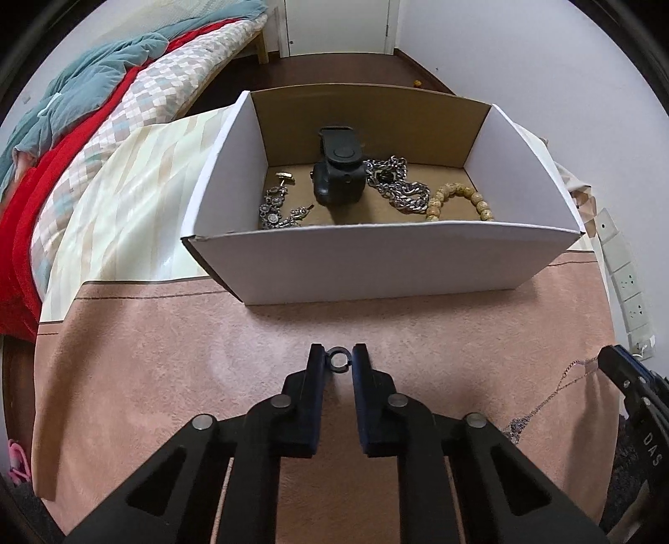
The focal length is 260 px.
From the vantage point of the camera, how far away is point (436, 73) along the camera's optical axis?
109.8 centimetres

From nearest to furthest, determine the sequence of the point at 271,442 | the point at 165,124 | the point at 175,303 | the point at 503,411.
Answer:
the point at 271,442
the point at 503,411
the point at 175,303
the point at 165,124

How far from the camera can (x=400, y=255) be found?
95mm

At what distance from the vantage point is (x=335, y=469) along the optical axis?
10.5 cm

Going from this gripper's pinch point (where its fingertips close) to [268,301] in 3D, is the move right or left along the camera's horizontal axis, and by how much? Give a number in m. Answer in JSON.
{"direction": "left", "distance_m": 0.037}

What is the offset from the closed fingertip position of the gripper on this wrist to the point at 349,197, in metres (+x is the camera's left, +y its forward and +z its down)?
(-0.007, 0.006, -0.083)

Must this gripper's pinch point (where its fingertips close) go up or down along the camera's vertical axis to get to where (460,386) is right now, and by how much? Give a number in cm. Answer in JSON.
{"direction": "down", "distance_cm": 2.2}

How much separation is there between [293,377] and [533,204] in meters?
0.17

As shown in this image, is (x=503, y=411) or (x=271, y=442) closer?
(x=271, y=442)

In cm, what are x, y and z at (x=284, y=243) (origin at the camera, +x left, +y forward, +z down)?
(1.7, 8.3, -1.3)

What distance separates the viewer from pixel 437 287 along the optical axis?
0.13m

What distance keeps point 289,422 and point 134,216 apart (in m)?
0.18

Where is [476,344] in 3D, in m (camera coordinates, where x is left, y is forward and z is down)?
(-0.082, 0.131, 0.036)

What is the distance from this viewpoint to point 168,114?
0.33 m

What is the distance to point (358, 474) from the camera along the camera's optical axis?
10.4 cm

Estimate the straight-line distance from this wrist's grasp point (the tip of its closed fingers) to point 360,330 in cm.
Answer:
1.7

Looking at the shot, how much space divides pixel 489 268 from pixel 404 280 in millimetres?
45

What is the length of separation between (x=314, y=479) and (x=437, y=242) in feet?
0.41

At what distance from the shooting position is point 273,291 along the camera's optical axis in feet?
0.41

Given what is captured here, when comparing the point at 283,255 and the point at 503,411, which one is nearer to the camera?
the point at 283,255

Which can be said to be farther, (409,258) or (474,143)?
(474,143)

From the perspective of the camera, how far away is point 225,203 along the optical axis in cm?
10.5

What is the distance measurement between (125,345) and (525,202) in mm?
279

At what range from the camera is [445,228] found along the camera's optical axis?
0.08 metres

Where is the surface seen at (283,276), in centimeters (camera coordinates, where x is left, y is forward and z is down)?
(2.3, 10.8, -0.3)

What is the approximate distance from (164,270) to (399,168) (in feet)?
0.62

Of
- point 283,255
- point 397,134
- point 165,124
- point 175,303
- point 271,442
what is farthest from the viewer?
point 165,124
